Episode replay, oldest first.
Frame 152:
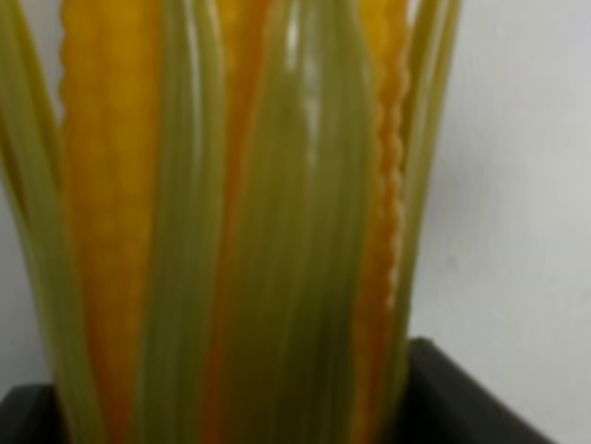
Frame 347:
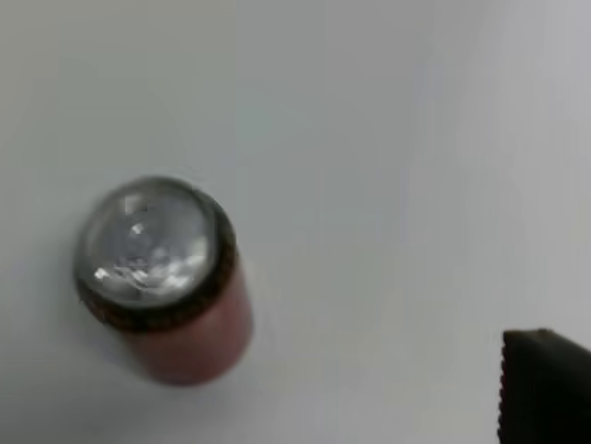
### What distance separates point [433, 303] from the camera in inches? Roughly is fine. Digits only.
15

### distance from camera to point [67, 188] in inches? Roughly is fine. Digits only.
16

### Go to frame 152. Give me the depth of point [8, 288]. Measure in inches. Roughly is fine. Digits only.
6

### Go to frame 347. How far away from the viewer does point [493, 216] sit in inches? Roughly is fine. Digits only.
16

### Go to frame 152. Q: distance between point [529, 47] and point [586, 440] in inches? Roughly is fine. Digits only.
3

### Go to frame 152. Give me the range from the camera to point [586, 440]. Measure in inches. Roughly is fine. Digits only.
7

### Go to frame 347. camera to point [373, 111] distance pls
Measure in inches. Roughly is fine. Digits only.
17

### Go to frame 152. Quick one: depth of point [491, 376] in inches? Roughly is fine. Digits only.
6

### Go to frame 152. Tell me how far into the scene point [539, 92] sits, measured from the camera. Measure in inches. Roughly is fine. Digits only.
6

